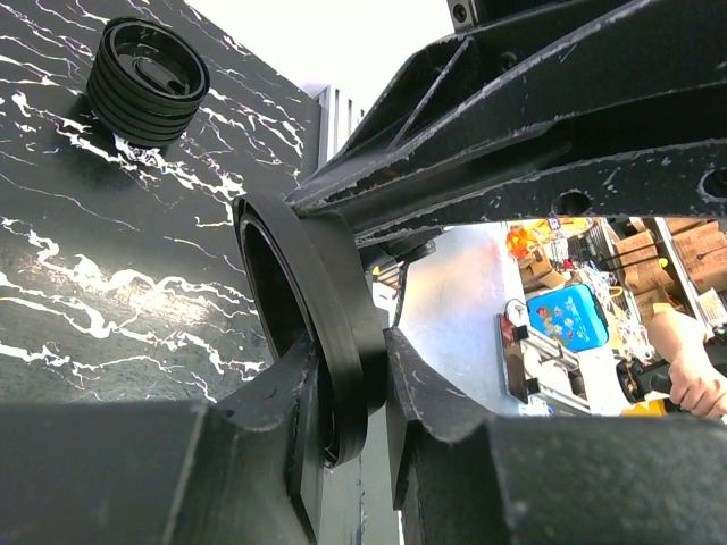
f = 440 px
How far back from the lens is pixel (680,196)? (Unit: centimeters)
Approximately 10.6 cm
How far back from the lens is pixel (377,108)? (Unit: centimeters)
Approximately 14.9 cm
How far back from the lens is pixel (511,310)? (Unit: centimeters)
Approximately 91.3 cm
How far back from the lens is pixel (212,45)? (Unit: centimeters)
Approximately 56.0 cm
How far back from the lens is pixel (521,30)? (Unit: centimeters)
Approximately 12.2 cm
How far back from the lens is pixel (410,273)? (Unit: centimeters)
Approximately 69.8 cm
